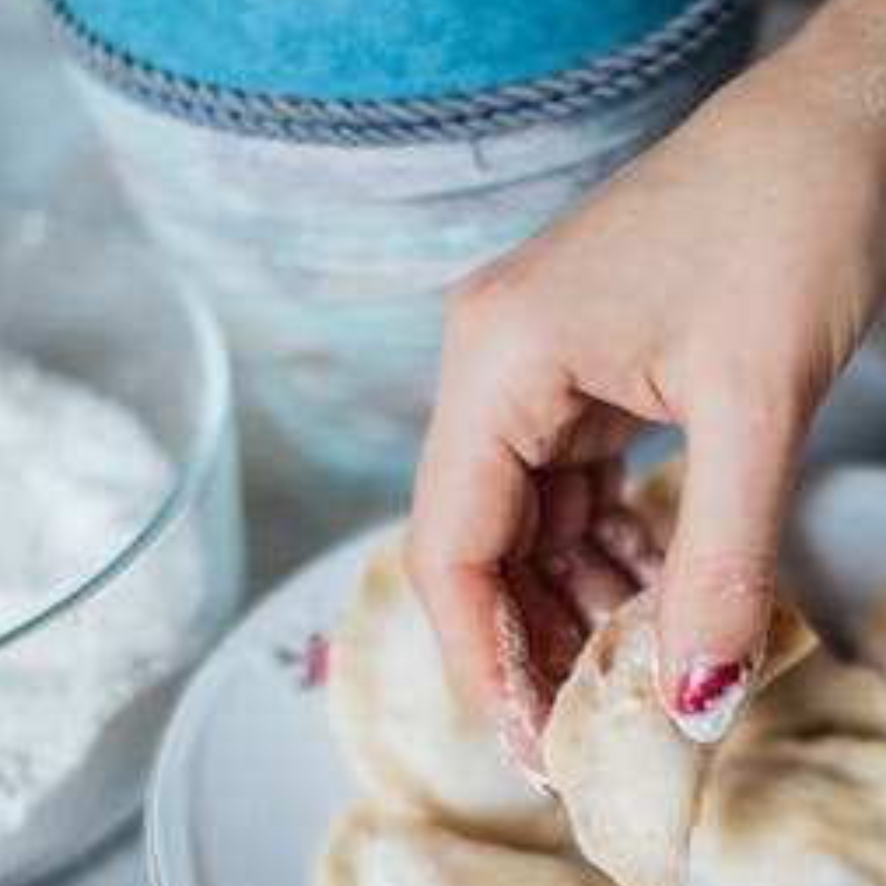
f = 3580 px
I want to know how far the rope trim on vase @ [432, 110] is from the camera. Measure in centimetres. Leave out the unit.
83.8
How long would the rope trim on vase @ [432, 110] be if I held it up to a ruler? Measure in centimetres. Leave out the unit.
15.4
